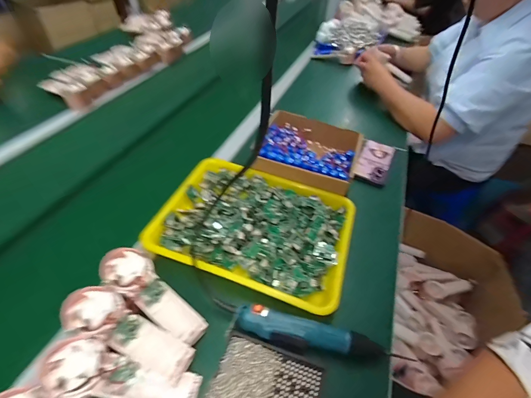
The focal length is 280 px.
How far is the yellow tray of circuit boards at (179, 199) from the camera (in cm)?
50.1
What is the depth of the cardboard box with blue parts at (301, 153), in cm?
61.7
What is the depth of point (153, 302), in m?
0.378
